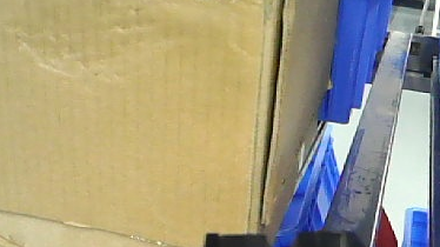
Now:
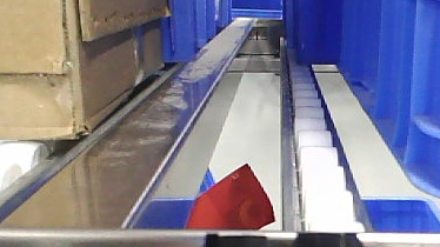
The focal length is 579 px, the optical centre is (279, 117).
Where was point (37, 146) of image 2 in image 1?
out of view
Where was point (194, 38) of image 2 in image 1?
[350, 99]
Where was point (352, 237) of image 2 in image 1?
on the gripper
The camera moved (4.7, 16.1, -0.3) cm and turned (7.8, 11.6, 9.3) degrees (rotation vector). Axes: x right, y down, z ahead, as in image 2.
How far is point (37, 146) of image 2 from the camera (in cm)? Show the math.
Match in image 1: out of view, so can't triangulate
Depth by eye: about 32.6 cm
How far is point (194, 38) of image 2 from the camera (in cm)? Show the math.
Match in image 1: (350, 99)
Lens distortion: small
Corrected for the turn = (350, 99) rotated by (-7.8, -11.6, -9.3) degrees = (235, 176)
Parallax in y = 176 - 38 = 138 px
Pixels from centre = 176 - 117 = 59 px
Depth = (focal length * move down - pixels from centre * move ahead) / parallax = (579 * 16.1 - 59 * (-0.3)) / 138 = (9321.9 - (-17.7)) / 138 = 9339.6 / 138 = 67.7 cm
